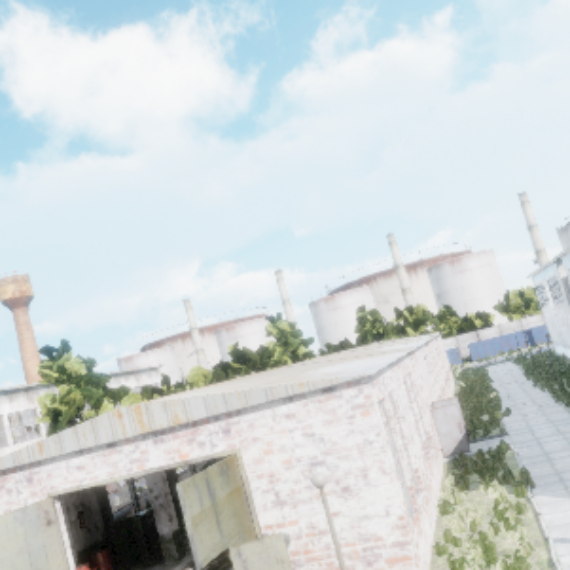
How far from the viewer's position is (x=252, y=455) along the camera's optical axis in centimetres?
1448

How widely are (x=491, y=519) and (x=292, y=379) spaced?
6480mm

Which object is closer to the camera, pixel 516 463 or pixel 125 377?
pixel 516 463

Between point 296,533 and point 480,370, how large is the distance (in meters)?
51.4

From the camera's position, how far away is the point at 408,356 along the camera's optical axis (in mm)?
24198

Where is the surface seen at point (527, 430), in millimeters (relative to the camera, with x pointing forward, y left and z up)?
(27650, -11106, -6843)

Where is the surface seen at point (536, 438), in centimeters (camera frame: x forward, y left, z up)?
(2560, -1069, -666)

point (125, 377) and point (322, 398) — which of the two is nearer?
point (322, 398)

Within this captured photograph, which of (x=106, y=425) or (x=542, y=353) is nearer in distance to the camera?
(x=106, y=425)

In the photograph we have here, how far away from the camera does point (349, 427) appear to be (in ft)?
45.5

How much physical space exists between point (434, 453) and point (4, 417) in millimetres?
38118

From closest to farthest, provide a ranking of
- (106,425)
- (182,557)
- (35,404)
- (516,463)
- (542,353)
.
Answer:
(106,425) → (182,557) → (516,463) → (35,404) → (542,353)

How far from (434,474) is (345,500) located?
855 centimetres

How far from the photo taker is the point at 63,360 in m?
30.4

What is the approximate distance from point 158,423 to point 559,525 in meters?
10.5

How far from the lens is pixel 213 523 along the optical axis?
12.8 metres

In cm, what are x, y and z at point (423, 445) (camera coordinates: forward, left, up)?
(2176, -500, -595)

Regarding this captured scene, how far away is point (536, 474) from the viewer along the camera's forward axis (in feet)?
66.5

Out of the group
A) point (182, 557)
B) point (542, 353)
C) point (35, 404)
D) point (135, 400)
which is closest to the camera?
point (182, 557)

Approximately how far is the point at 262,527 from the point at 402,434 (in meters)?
5.50

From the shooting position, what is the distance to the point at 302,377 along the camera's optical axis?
16158mm

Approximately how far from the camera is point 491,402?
39.2 metres

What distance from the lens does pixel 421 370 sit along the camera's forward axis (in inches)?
1106
